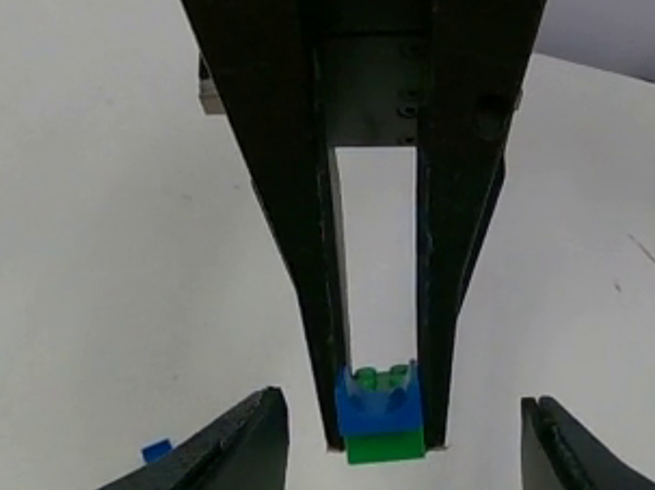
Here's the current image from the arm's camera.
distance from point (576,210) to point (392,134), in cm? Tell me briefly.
The straight-line distance between point (576,210) and point (392,134) is 49.1 cm.
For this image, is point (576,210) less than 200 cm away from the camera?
yes
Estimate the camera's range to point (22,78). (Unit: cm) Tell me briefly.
From where the picture was taken, point (22,78) is about 68.8 cm away.
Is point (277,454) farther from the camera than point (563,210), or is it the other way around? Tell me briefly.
Measured from the camera, the farther of point (277,454) and point (563,210) is point (563,210).
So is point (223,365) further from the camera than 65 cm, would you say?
no
